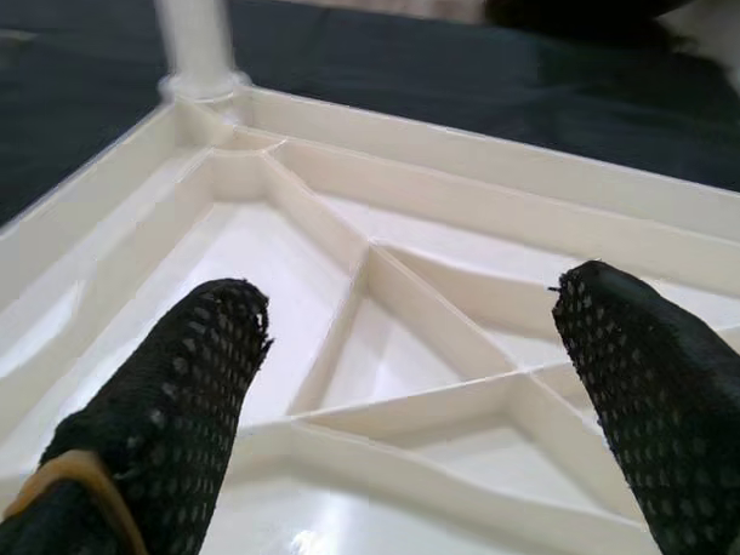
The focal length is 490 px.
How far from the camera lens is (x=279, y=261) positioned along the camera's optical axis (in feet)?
0.79

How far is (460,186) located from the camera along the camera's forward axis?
10.12 inches

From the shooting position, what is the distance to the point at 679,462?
62mm

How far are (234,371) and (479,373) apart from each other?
132 mm

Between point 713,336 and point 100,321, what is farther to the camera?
point 100,321

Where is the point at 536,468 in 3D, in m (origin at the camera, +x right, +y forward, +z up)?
(0.061, 0.178, -0.070)

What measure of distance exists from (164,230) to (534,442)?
191 mm

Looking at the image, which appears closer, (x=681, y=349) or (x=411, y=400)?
(x=681, y=349)

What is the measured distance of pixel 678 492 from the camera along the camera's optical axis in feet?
0.21

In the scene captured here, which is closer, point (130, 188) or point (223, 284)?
point (223, 284)

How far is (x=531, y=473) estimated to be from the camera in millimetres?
176

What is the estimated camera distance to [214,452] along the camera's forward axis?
7.3 centimetres

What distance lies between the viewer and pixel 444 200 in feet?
0.86

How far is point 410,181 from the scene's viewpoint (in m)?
0.26

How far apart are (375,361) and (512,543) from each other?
82mm

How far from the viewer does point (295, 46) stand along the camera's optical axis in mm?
452

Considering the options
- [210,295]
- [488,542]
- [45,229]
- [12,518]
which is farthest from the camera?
[45,229]

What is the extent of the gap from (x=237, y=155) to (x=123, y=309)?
9.8cm

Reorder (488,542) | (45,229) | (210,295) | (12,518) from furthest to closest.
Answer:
(45,229) > (488,542) > (210,295) > (12,518)

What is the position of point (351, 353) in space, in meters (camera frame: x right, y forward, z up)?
(-0.008, 0.206, -0.032)

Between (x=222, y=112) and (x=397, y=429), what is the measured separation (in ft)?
0.73

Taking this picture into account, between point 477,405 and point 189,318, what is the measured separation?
0.14 meters

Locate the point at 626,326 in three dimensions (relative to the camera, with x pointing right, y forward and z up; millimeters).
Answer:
(41, 77, -8)
